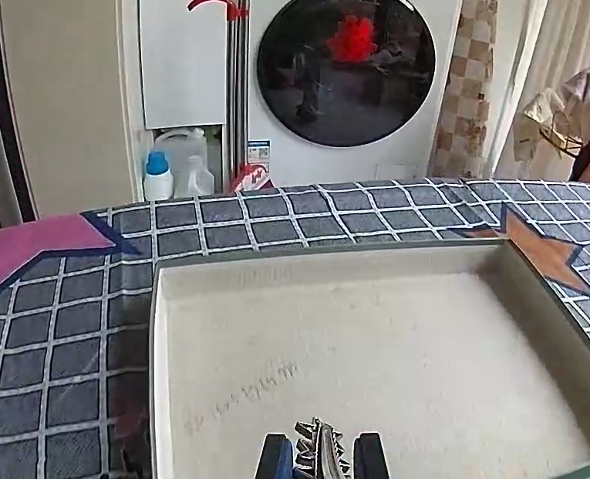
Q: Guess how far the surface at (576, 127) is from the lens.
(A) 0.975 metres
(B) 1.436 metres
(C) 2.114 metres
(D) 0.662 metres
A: (A)
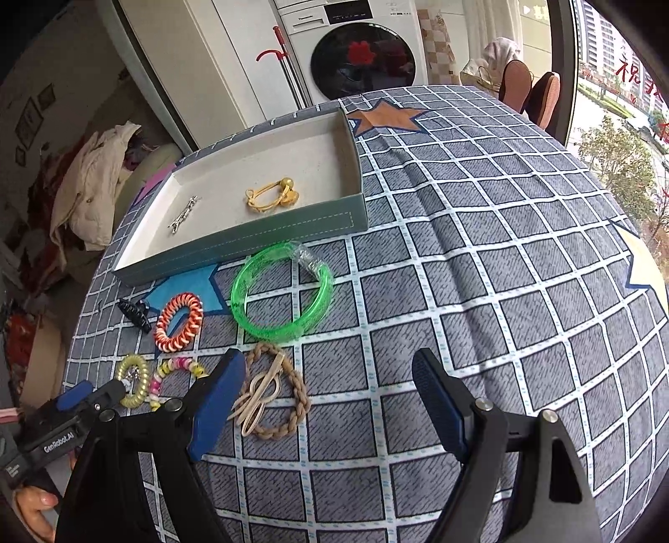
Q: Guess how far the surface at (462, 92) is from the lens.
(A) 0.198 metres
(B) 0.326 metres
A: (B)
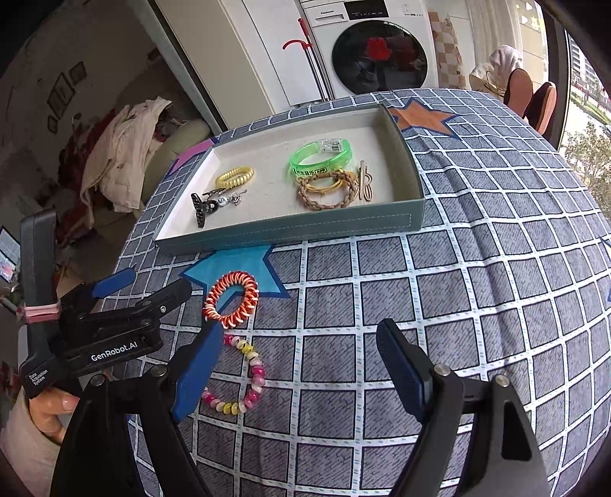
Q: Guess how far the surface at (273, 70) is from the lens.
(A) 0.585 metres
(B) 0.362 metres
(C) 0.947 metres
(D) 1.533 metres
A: (C)
